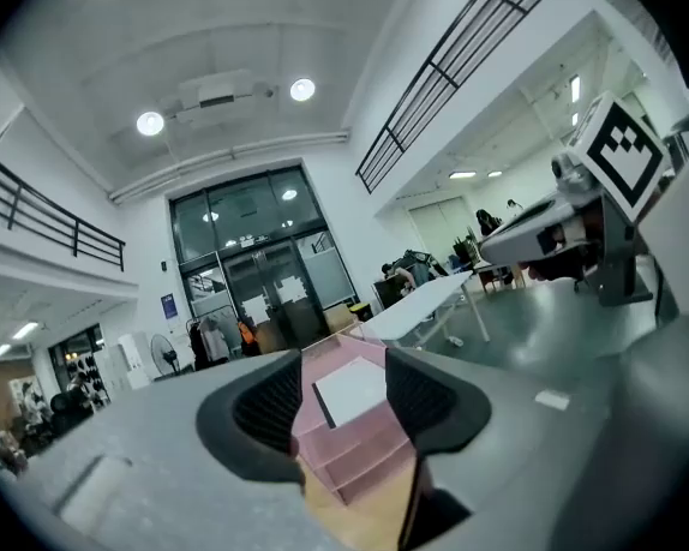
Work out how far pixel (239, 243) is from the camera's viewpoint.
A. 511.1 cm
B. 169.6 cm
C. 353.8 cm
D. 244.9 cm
C.
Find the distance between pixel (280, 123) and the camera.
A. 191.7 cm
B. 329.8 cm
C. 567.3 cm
B.
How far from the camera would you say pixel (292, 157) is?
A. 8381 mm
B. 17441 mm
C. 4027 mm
C.
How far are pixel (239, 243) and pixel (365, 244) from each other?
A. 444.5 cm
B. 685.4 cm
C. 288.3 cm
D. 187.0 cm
C.
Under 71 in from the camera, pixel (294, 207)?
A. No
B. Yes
A.
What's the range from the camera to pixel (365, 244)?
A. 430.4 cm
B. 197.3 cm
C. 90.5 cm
A.
